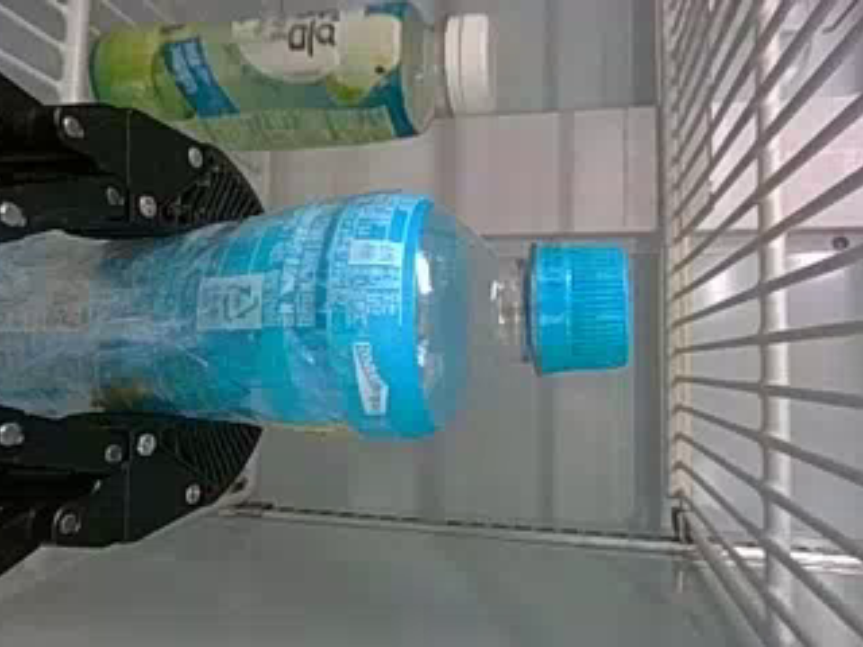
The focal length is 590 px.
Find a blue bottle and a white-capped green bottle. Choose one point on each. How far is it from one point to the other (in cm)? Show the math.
Blue bottle: pixel (308, 316), depth ≈ 12.5 cm
White-capped green bottle: pixel (316, 79), depth ≈ 23.8 cm
Gap across the image ≈ 10.1 cm
Depth gap = 23.8 − 12.5 = 11.3 cm
Distance = √(gap across the image² + depth gap²) = √(10.1² + 11.3²) = 15.2 cm
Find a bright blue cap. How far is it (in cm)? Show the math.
Location: (581, 287)
Edges: (581, 249), (581, 370)
Size in pixels = 370 − 249 = 121 px
Physical size ≈ 3.0 cm
Depth = focal length × physical size / size in pixels = 590 × 3.0 / 121 = 14.6 cm
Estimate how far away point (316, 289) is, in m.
0.126
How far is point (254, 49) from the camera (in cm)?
24.0
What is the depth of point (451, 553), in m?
0.319
